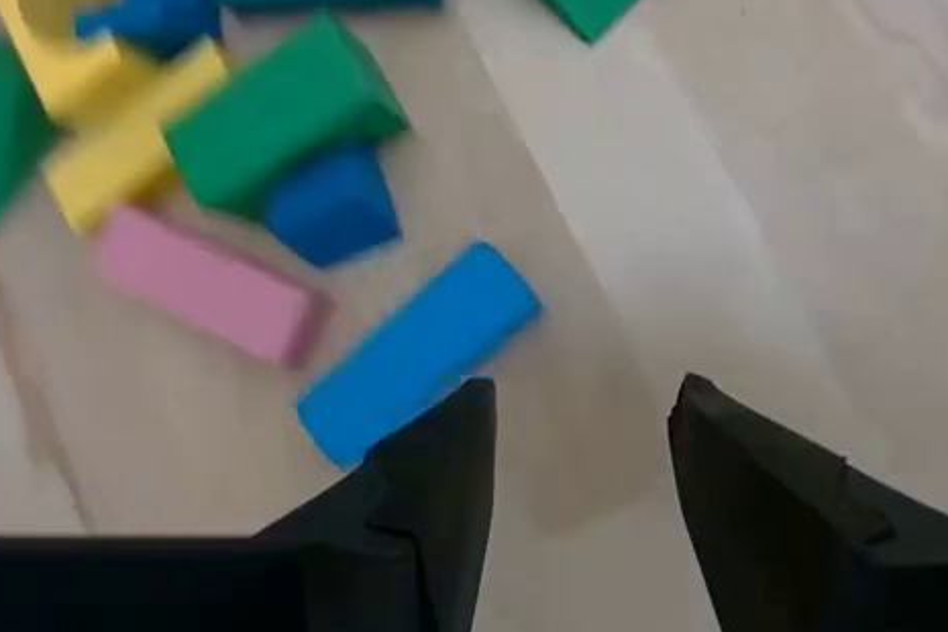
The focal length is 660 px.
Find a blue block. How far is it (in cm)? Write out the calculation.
Position in the image: (418, 351)
Edges: (319, 446), (515, 270)
Apparent span = sqrt((515 - 319)^2 + (446 - 270)^2) = 263 px
True span ≈ 7.5 cm
Distance from the camera = focal length * true span / apparent span = 660 * 7.5 / 263 = 18.8 cm
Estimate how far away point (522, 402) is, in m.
0.193
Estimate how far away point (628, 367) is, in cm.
18.7
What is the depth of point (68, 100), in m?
0.196
